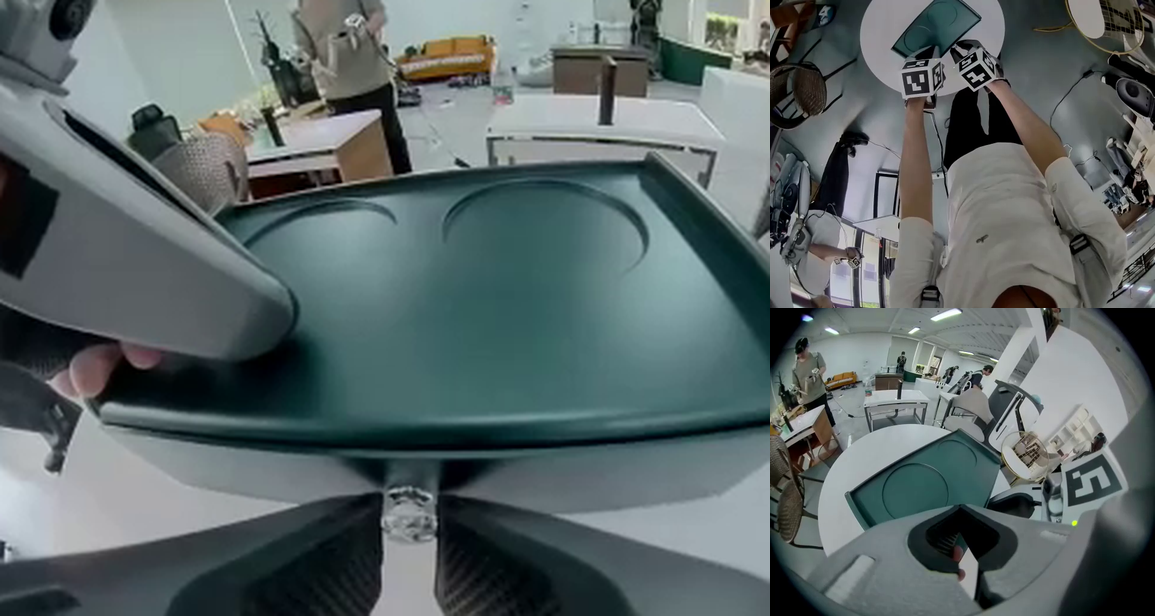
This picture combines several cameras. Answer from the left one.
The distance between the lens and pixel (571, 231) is 122 mm.
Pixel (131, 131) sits 2950 mm from the camera.
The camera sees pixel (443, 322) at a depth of 103 mm.
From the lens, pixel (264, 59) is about 3979 mm away.
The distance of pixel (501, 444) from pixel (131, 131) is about 4258 mm.
